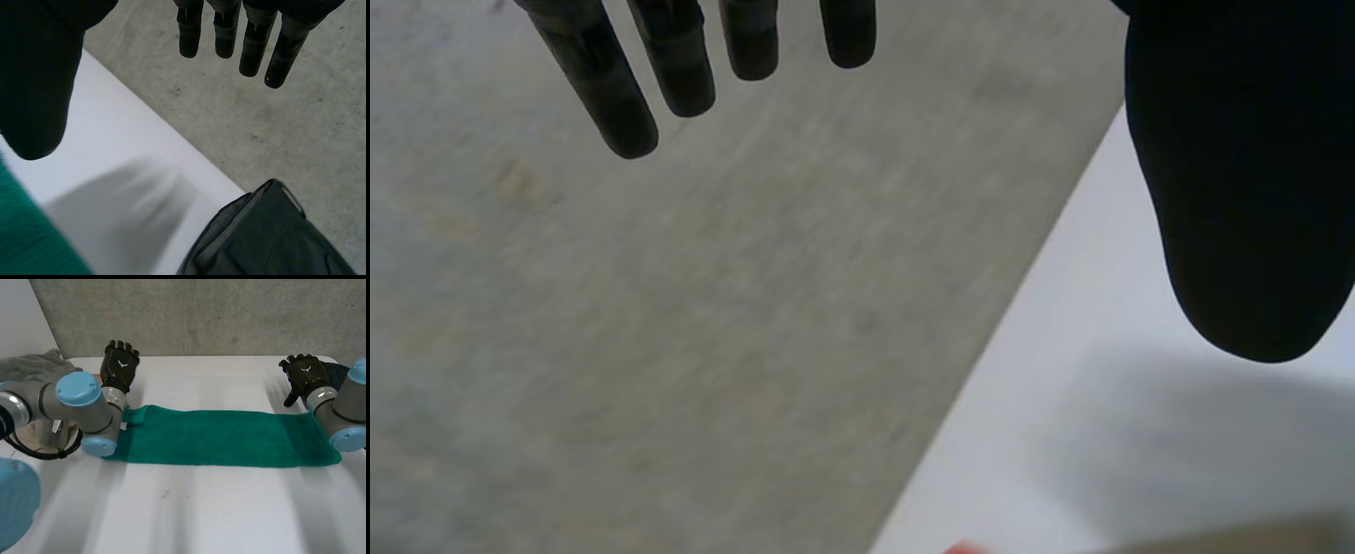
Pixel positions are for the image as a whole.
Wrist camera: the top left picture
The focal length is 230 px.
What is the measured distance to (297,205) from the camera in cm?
27.0

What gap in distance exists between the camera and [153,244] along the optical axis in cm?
19.8

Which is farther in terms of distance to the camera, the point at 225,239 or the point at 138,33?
the point at 138,33

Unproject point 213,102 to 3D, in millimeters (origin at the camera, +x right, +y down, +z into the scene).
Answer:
(73, -74, 507)

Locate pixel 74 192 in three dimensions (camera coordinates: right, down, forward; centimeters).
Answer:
(-8.8, 4.7, 18.6)

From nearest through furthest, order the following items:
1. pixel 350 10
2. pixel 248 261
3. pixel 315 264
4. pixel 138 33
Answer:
pixel 248 261
pixel 315 264
pixel 350 10
pixel 138 33

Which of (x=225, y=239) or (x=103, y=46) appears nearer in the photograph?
(x=225, y=239)

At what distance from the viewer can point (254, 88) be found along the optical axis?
0.479 metres

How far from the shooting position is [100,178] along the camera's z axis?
0.220 metres

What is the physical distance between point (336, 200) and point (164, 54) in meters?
0.489

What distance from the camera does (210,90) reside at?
19.92 inches

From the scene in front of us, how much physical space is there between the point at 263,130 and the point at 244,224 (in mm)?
322

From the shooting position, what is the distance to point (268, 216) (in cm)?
22.4

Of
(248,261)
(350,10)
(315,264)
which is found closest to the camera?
(248,261)

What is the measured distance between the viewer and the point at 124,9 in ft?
1.762

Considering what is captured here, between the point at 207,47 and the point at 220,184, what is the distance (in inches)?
11.55

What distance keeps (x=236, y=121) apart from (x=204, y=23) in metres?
0.223

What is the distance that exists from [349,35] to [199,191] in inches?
15.90

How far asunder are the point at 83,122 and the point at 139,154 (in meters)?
0.085

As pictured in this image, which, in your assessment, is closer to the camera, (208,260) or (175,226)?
(208,260)

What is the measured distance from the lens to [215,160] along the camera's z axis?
0.523 meters

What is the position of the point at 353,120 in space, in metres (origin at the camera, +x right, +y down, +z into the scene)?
(0.337, -0.029, 0.435)

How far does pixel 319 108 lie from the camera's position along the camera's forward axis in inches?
17.68
